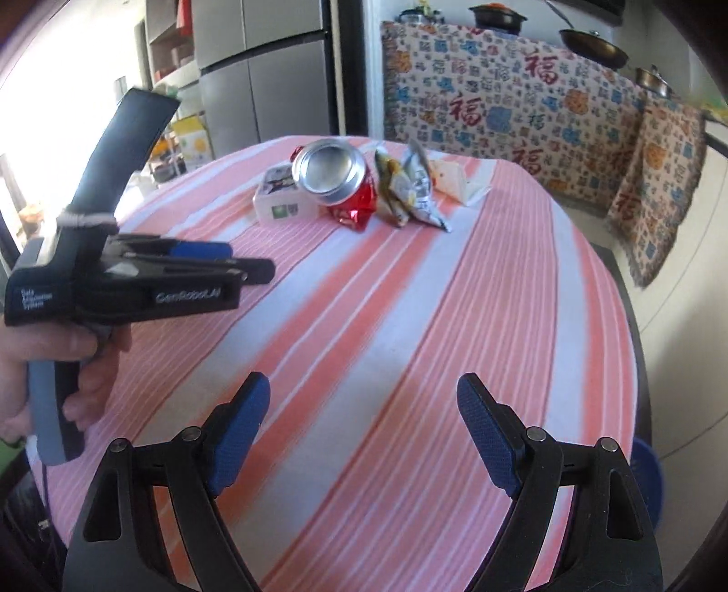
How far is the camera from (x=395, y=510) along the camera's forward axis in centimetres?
9.4

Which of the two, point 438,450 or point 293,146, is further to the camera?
point 293,146

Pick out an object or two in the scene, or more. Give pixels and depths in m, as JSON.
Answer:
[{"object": "small pale packet", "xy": [447, 175], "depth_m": 0.259}, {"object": "silver-and-yellow snack wrapper", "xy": [412, 189], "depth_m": 0.212}]

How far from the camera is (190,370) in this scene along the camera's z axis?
0.141 m

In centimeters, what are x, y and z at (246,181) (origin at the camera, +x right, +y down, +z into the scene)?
(-15.4, -16.0, 33.0)

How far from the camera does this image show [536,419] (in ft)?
0.378

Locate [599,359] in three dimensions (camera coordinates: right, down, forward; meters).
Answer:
(0.156, 0.039, 0.132)

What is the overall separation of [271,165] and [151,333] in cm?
30.1

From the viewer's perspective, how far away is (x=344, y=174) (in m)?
0.199

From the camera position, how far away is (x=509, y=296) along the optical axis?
17.3cm

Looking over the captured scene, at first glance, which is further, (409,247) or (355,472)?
(409,247)

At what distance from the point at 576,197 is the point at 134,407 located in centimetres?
121.3

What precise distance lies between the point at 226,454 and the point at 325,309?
0.113 meters

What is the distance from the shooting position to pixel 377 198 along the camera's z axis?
0.257 m

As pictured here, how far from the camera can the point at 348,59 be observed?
0.722 meters

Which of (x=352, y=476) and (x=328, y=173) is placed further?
(x=328, y=173)

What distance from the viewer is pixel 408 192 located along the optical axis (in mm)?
213

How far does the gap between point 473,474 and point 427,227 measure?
192 millimetres
